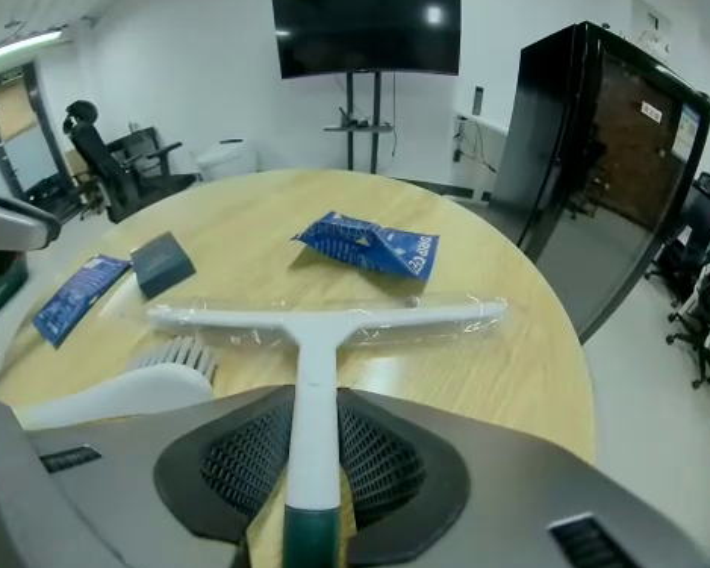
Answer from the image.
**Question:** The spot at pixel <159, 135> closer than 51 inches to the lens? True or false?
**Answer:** false

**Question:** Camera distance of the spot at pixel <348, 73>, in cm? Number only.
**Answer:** 187.0

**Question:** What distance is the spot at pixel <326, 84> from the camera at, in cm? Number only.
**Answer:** 227.7

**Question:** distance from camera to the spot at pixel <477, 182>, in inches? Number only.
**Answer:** 109.8

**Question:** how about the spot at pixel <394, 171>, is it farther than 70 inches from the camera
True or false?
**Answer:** true

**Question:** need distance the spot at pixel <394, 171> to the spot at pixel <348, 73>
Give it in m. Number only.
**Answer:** 1.386

